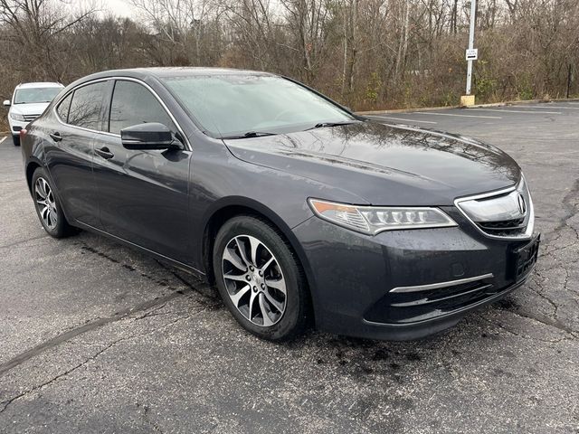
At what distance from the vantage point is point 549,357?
259 cm

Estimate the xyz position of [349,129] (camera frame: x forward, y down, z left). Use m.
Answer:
(3.53, -0.63, -0.43)

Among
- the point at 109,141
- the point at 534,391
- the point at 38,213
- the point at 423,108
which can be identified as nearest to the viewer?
the point at 534,391

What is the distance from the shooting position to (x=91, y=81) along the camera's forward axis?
4258 millimetres

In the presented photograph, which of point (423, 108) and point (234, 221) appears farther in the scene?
point (423, 108)

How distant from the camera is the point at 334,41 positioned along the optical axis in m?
20.5

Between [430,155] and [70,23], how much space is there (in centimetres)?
2649

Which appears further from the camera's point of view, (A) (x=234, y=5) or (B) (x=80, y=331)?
(A) (x=234, y=5)

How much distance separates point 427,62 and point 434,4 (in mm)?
2781

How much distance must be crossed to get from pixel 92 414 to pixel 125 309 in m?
1.10

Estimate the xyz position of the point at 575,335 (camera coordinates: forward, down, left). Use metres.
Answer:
(2.78, 0.67, -1.62)

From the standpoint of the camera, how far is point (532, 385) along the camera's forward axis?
2383mm

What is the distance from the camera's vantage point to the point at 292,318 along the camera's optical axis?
105 inches

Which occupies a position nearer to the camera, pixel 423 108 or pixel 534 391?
pixel 534 391

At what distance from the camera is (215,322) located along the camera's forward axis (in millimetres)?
3150

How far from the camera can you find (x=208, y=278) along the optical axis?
3.20 metres

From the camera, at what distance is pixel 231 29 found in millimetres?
23656

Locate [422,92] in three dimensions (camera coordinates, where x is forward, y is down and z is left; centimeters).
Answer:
(2062, -524, -563)

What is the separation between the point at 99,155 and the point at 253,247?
5.80 ft

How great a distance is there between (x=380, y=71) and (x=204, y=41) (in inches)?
702

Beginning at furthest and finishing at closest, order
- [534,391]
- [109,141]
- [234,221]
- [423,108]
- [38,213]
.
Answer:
[423,108] > [38,213] > [109,141] > [234,221] > [534,391]

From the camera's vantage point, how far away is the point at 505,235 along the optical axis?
2520mm

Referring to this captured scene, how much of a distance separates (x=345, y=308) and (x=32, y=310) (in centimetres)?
232
